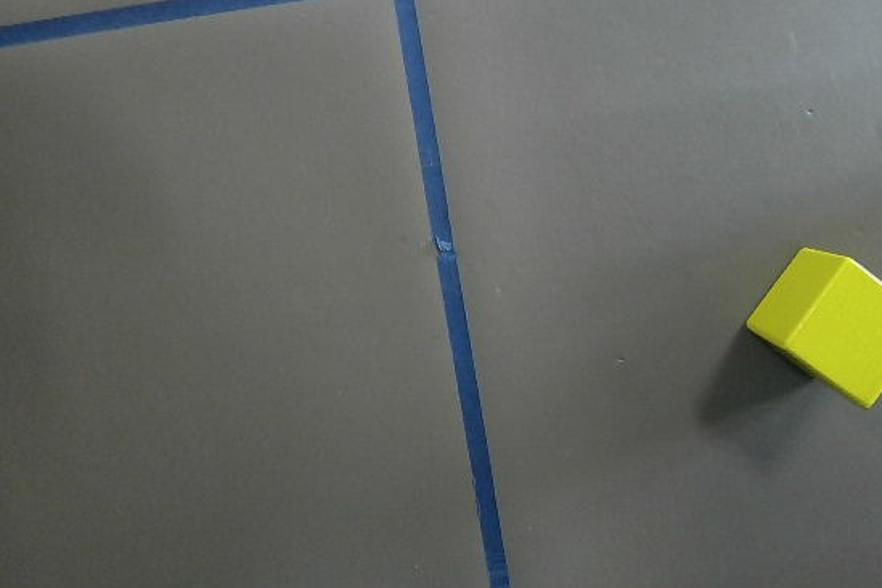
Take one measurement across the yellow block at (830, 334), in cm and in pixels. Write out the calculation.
Real span ≈ 5.0 cm
Endpoints: (806, 368), (873, 276)
Apparent span = √((873 - 806)² + (368 - 276)²) = 114 px
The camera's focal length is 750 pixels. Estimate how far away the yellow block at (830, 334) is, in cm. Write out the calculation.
Distance from the camera = focal length × real span / apparent span = 750 × 5.0 / 114 = 32.9 cm
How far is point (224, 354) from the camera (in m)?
0.365
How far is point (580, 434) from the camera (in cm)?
37.3
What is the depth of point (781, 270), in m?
0.374
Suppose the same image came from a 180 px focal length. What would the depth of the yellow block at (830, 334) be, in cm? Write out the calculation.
Distance from the camera = focal length × real span / apparent span = 180 × 5.0 / 114 = 7.9 cm
